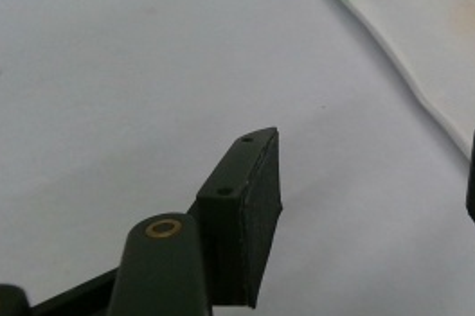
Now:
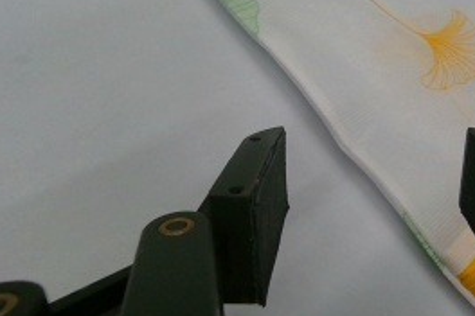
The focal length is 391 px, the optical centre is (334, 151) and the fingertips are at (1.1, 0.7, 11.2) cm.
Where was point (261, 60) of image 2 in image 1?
[350, 22]
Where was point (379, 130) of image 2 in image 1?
[454, 89]
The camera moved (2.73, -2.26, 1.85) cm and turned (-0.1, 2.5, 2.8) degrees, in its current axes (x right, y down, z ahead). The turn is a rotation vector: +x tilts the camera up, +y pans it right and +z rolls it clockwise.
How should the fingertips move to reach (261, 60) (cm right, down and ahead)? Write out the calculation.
Same point in image 1: (350, 22)
Lens distortion: small
With the camera's turn undone = (350, 22) rotated by (0.1, -2.5, -2.8) degrees = (327, 21)
Shift in x = 327 − 261 = 66 px
Pixels from centre = 327 − 334 = -7 px
Depth = (focal length × move right − pixels from centre × move ahead) / shift = (391 × 2.73 − (-7) × 1.85) / 66 = (1067.43 − (-12.95)) / 66 = 1080.38 / 66 = 16.4 cm
Right of the camera = (x − centre x) × depth / focal length = (261 − 334) × 16.4 / 391 = -3.1 cm
Down from the camera = (y − centre y) × depth / focal length = (60 − 151) × 16.4 / 391 = -3.8 cm
From the fingertips = (right, down, depth) − fingertips = (-3.1, -3.8, 16.4) − (1.1, 0.7, 11.2) = (-4.2, -4.5, 5.2) cm
If I closed now, would that point be between the fingertips? no
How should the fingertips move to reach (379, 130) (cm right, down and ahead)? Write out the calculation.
Same point in image 1: (454, 89)
Lens distortion: small
With the camera's turn undone = (454, 89) rotated by (0.1, -2.5, -2.8) degrees = (432, 84)
Shift in x = 432 − 379 = 53 px
Pixels from centre = 432 − 334 = 98 px
Depth = (focal length × move right − pixels from centre × move ahead) / shift = (391 × 2.73 − 98 × 1.85) / 53 = (1067.43 − 181.3) / 53 = 886.13 / 53 = 16.7 cm
Right of the camera = (x − centre x) × depth / focal length = (379 − 334) × 16.7 / 391 = 1.9 cm
Down from the camera = (y − centre y) × depth / focal length = (130 − 151) × 16.7 / 391 = -0.9 cm
From the fingertips = (right, down, depth) − fingertips = (1.9, -0.9, 16.7) − (1.1, 0.7, 11.2) = (0.8, -1.6, 5.5) cm
If I closed now, would that point be between the fingertips? no
